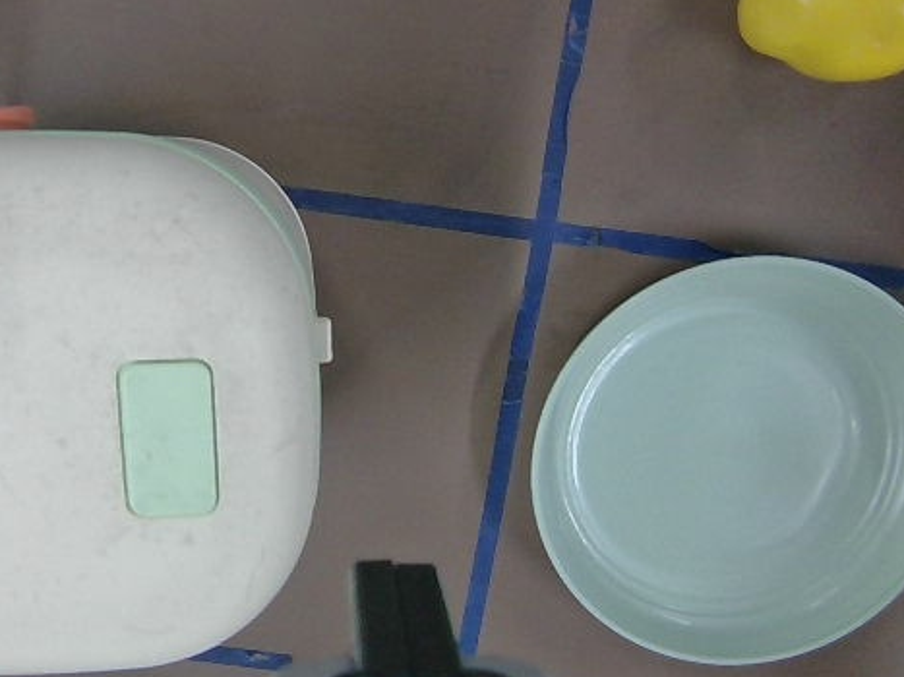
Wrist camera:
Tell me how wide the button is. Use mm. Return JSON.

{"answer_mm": 26}

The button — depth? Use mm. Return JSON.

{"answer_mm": 245}

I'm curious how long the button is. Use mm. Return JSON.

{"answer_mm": 45}

